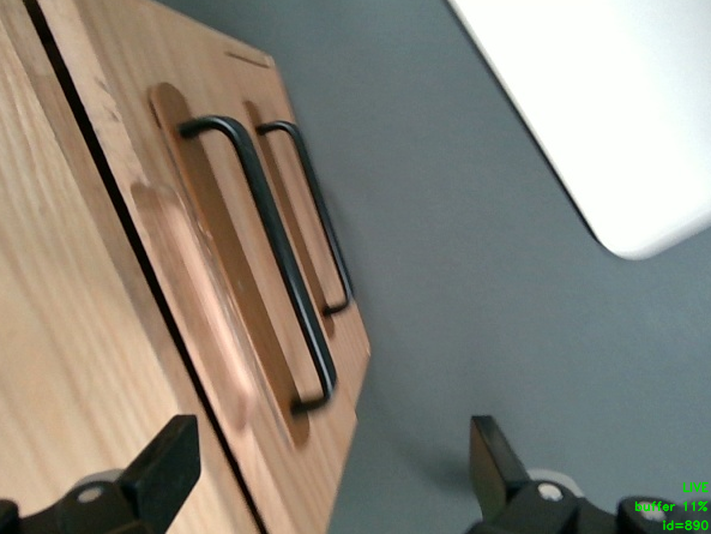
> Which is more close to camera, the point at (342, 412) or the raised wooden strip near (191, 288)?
the raised wooden strip near (191, 288)
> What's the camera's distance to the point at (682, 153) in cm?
approx. 43.7 cm
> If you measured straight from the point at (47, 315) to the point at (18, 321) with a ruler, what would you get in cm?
approx. 1.4 cm
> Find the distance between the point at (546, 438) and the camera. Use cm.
approx. 54.7 cm
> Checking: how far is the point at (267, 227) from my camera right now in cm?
approx. 23.8 cm
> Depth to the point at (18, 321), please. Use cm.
approx. 19.3 cm
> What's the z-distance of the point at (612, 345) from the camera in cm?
approx. 50.1 cm
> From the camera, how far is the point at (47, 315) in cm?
approx. 19.1 cm
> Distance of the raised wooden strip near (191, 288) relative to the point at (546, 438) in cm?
approx. 49.7 cm
